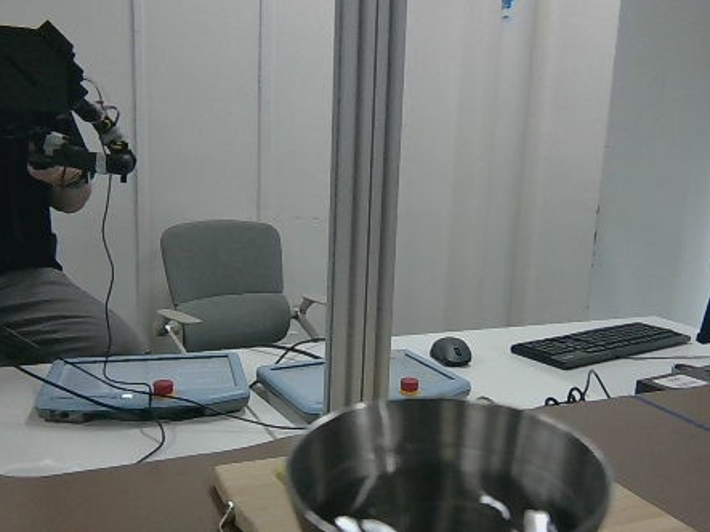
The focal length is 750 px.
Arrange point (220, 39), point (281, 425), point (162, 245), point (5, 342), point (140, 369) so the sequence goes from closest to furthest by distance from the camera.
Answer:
point (281, 425) → point (140, 369) → point (5, 342) → point (162, 245) → point (220, 39)

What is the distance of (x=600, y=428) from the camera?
0.82m

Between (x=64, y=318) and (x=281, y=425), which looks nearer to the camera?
(x=281, y=425)

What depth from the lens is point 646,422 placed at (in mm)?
854

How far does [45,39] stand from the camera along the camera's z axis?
1.14 m

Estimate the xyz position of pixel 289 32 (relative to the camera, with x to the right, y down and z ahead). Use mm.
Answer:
(-226, -805, 2640)

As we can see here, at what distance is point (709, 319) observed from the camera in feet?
3.53

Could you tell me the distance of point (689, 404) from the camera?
0.92 metres

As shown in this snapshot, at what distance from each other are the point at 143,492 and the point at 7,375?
0.71m

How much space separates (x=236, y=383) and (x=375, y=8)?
2.138ft

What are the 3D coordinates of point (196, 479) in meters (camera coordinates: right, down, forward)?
(-0.140, 0.189, 0.651)

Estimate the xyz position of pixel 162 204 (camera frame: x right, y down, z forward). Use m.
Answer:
(-0.645, -0.206, 2.539)

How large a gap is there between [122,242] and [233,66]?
70.0cm

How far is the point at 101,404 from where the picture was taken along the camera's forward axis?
1.04m

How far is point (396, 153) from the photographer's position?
71.5cm

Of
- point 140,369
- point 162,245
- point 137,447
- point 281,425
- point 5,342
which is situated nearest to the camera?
point 137,447

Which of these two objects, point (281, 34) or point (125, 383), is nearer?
point (125, 383)

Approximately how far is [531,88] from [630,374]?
5.213ft

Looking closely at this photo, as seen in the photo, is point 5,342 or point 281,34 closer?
point 5,342

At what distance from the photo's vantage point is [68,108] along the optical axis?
1.17 m

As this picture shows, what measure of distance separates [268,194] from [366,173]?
202.8 cm

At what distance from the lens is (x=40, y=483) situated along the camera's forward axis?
0.63 metres

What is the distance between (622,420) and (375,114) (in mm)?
462
